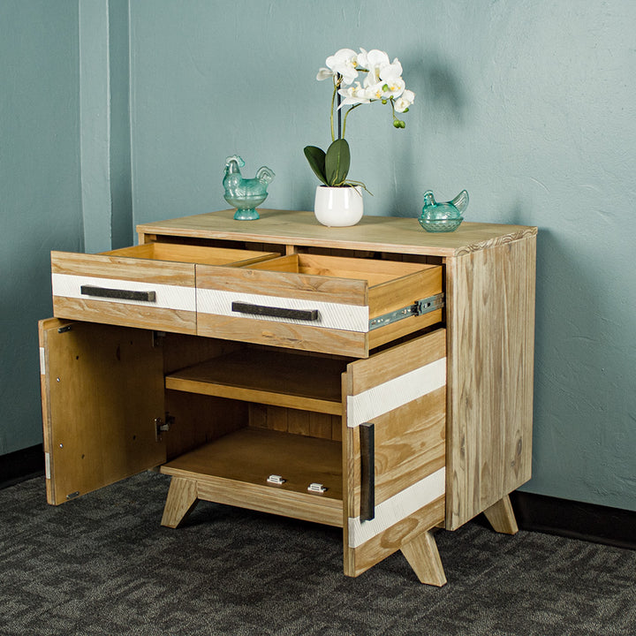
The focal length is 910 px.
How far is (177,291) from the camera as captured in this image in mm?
1881

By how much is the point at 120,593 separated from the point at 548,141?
141 centimetres

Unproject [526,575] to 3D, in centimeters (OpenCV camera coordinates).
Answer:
(47, 58, 205)

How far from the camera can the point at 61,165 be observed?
271cm

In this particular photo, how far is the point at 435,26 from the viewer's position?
2.24 meters

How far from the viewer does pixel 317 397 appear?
2.05 meters

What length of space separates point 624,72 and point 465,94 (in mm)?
376

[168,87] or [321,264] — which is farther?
[168,87]

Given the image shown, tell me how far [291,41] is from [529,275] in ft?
3.00

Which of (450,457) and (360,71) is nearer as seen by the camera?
(450,457)

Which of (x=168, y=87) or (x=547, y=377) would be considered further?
(x=168, y=87)

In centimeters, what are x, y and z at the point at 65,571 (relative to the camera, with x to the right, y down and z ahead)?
(-58, 58, 208)

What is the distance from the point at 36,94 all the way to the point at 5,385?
2.76 ft

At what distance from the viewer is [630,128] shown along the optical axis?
2045mm

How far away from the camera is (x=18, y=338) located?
2.64 meters

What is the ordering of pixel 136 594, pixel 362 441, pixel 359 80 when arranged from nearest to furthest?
pixel 362 441
pixel 136 594
pixel 359 80

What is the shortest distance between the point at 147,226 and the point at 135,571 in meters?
0.83

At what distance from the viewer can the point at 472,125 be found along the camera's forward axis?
2229 millimetres

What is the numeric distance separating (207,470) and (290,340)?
0.63 meters

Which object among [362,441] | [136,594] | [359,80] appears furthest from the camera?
[359,80]

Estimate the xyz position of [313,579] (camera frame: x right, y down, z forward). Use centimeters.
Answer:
(-1, 59, 204)

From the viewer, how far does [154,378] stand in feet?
7.48

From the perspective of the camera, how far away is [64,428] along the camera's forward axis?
2.04 metres
